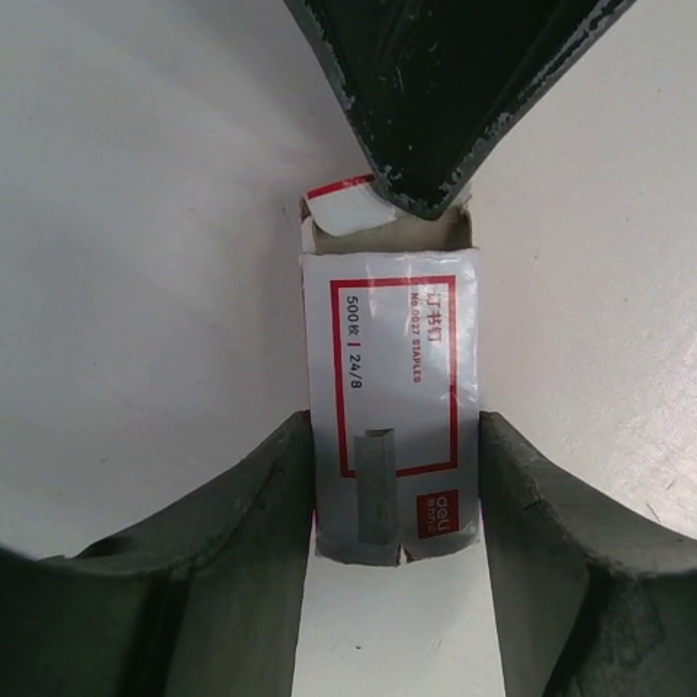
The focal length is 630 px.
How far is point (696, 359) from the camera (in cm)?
14.7
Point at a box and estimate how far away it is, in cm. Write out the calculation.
Location: (389, 262)
Edges: (389, 205), (389, 564)
Apparent size = 564 - 205 = 359 px
Physical size ≈ 7.7 cm
Depth = focal length × physical size / apparent size = 630 × 7.7 / 359 = 13.5 cm
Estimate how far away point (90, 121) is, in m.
0.149
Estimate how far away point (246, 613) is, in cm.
7.7
